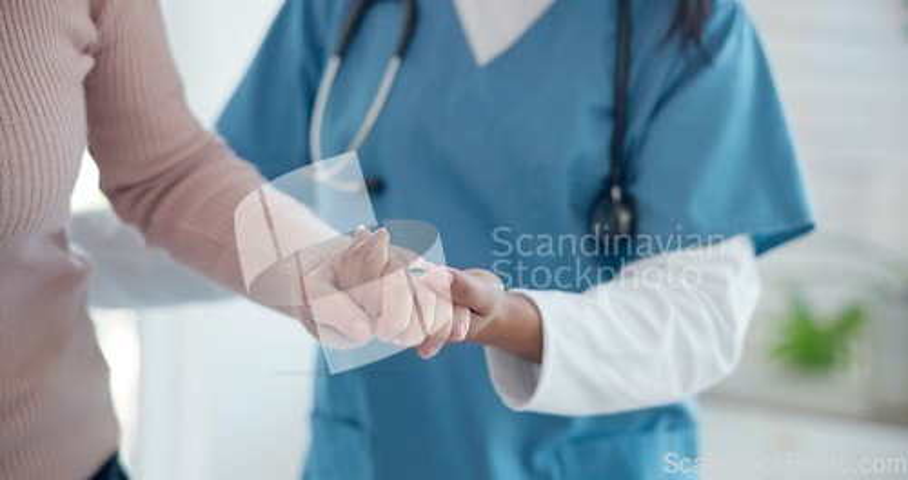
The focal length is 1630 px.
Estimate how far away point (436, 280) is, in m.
1.327
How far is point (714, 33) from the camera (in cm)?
164.5
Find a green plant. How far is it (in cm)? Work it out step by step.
Location: (818, 337)
Edges: (772, 351), (867, 322)
Apparent size = √((867 − 772)² + (351 − 322)²) = 99 px
Physical size ≈ 14.2 cm
Distance from the camera = focal length × physical size ÷ apparent size = 1630 × 14.2 ÷ 99 = 233.8 cm
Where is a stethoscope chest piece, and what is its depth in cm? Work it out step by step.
Location: (612, 219)
Edges: (611, 250), (616, 191)
Apparent size = √((616 − 611)² + (250 − 191)²) = 59 px
Physical size ≈ 5.8 cm
Distance from the camera = focal length × physical size ÷ apparent size = 1630 × 5.8 ÷ 59 = 160.2 cm
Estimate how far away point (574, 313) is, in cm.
153.5
